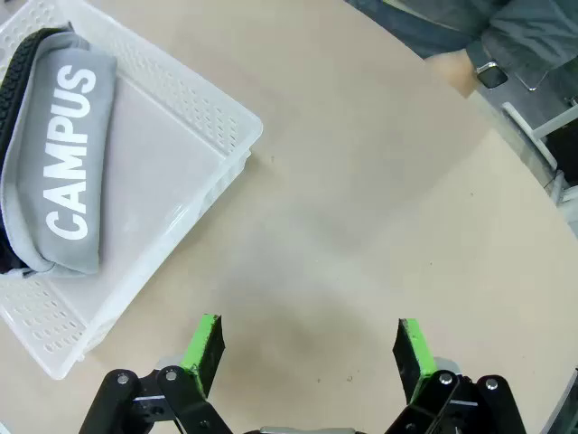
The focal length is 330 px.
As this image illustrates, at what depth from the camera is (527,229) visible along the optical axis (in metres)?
0.247

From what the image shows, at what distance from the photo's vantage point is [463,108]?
268mm

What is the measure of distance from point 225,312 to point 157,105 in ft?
0.586

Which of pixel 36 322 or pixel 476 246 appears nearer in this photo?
pixel 36 322

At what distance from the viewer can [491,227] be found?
0.816 feet

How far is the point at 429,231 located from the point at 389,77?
145 millimetres

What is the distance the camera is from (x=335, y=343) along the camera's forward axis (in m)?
0.238

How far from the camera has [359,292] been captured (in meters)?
0.244

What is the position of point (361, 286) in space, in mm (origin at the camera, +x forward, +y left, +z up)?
(244, -60, -45)

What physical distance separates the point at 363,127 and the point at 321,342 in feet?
0.582

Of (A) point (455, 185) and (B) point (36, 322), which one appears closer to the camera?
(B) point (36, 322)

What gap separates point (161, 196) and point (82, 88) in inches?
4.59

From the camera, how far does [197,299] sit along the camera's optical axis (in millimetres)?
244

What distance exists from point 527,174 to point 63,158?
408 millimetres

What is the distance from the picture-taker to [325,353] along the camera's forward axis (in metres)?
0.237

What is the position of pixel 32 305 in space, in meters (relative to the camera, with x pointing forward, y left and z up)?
(0.189, 0.185, -0.058)

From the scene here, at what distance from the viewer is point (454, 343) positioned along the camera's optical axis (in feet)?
0.770

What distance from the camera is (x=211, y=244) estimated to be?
0.825ft

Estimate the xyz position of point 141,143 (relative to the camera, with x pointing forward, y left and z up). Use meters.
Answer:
(0.247, 0.116, 0.068)

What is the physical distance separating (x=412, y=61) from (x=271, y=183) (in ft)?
0.605
